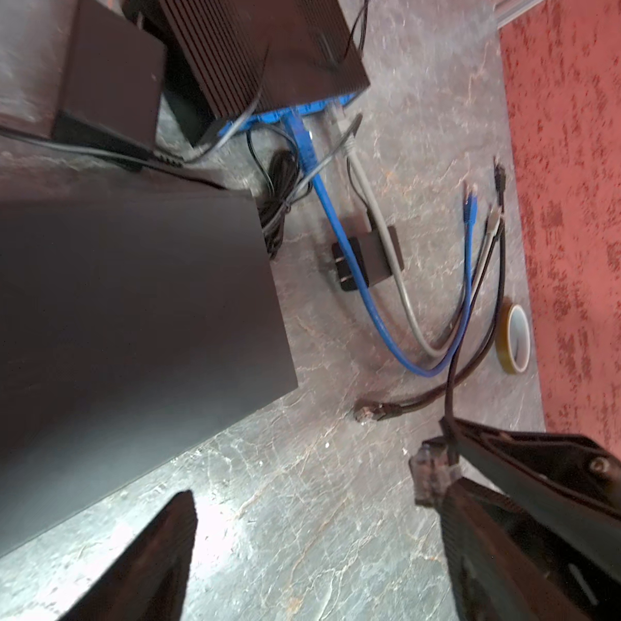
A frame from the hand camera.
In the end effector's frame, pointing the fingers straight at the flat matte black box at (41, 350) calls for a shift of 9.2 centimeters to the left and 2.3 centimeters up.
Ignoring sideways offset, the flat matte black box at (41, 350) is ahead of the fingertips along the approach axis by 3.9 centimeters.
